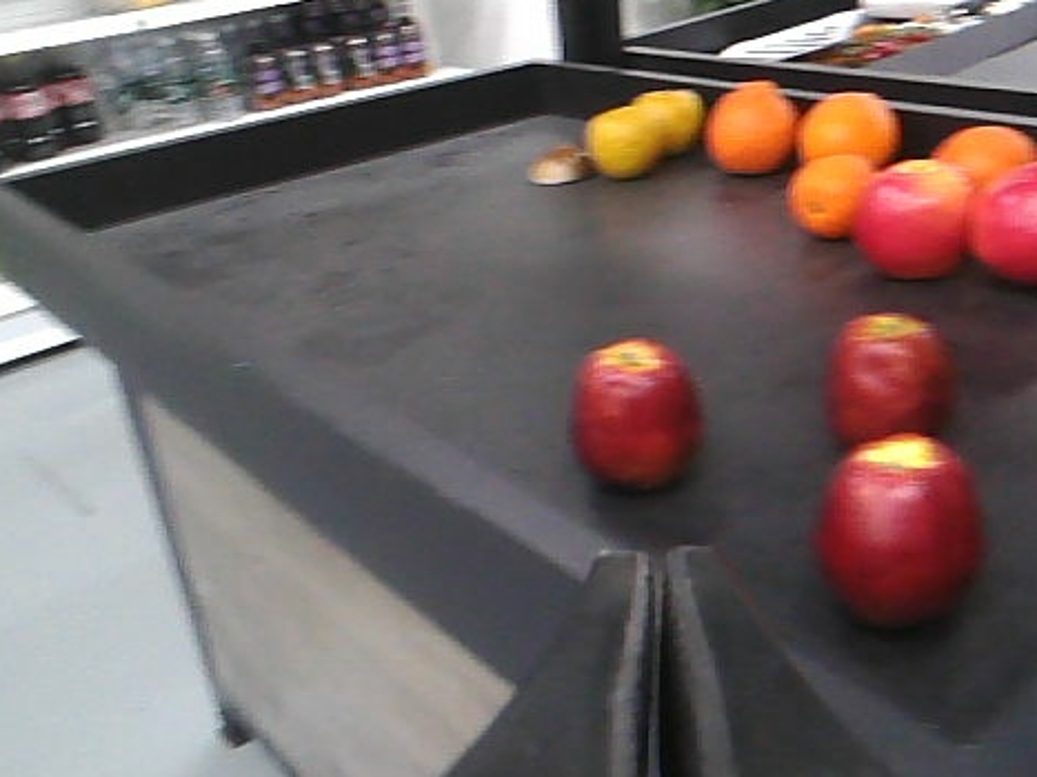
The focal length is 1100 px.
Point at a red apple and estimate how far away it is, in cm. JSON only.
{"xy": [900, 527], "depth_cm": 46.6}
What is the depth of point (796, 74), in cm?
132.8
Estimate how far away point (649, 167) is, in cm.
122.7
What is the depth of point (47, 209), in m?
1.170
